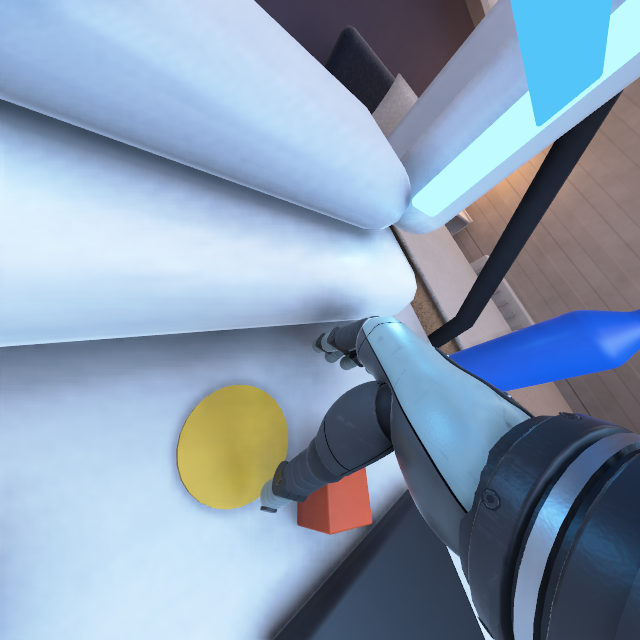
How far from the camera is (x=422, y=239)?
4.989ft

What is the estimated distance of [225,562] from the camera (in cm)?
14.1

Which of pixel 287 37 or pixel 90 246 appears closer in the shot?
pixel 90 246

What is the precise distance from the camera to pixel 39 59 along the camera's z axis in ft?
0.232

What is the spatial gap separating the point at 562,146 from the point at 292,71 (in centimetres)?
37.8

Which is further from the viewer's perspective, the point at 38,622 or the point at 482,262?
the point at 482,262

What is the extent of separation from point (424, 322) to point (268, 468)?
1.168 meters

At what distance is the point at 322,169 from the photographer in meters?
0.140

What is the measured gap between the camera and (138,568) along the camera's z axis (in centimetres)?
12.0

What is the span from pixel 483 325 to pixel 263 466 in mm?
1687

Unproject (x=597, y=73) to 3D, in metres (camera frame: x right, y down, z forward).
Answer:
(0.151, -0.134, 0.127)

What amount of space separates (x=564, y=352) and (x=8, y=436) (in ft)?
1.399

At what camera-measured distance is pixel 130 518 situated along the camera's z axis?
0.414ft

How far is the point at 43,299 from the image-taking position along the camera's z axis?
85mm

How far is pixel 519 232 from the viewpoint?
1.149ft

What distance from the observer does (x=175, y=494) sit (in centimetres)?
14.1

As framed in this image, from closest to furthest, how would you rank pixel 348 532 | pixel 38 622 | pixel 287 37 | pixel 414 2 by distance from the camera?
1. pixel 38 622
2. pixel 287 37
3. pixel 348 532
4. pixel 414 2

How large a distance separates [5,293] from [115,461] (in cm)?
10.5

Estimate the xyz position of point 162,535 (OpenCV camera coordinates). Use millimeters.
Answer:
(-88, 120, 131)

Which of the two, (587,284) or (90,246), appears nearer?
(90,246)

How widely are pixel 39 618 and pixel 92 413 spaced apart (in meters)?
0.082

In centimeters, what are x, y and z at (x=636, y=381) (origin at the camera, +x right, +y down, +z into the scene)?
(248.3, 48.3, 183.2)

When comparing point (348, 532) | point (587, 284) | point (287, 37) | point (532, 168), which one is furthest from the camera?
point (532, 168)
